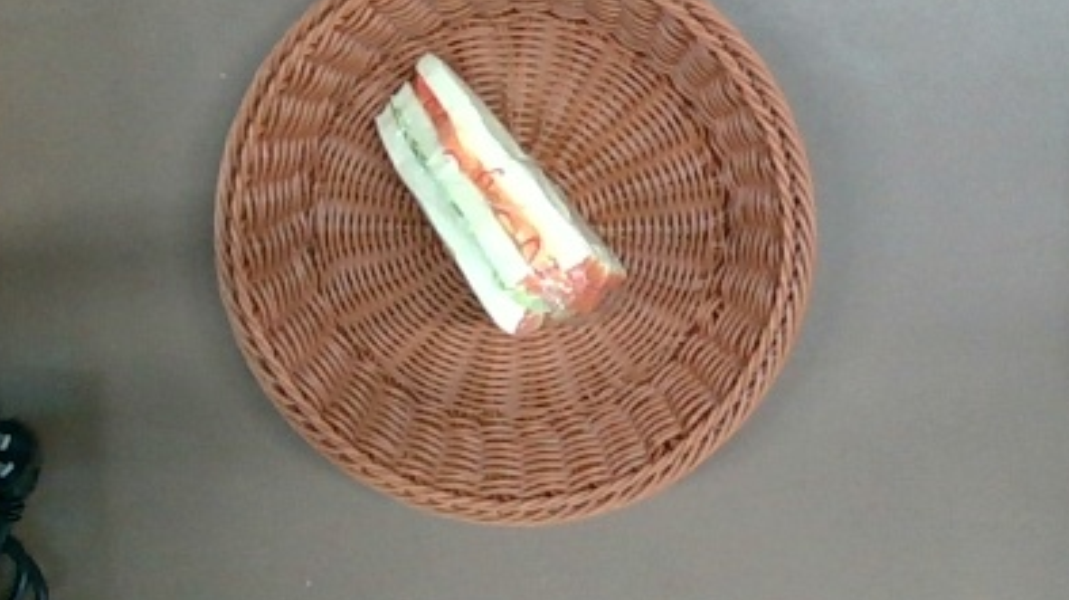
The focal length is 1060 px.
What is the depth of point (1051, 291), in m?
0.568
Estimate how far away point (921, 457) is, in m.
0.583
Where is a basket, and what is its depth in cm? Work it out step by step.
Pixel: (267, 207)
Endpoints: (215, 226), (815, 226)
Size in the image = 815 - 215 = 600 px
Real size: about 29.2 cm
Depth = focal length * real size / size in the image = 1060 * 29.2 / 600 = 51.6 cm
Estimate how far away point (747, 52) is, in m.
0.493
